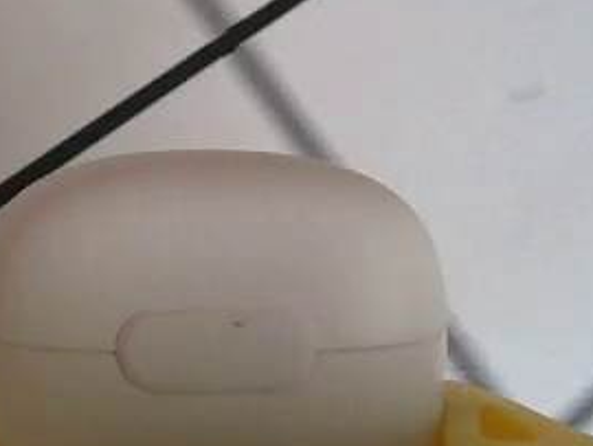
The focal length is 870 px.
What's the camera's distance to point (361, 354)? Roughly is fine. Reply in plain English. 8 cm, roughly.
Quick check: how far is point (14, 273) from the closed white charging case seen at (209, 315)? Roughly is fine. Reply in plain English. Approximately 2 cm.
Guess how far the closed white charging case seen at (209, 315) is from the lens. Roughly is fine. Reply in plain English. Around 7 cm.
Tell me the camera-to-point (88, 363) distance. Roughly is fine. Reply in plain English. 7 cm from the camera.
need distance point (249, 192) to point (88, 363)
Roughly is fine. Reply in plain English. Around 2 cm, point to point.
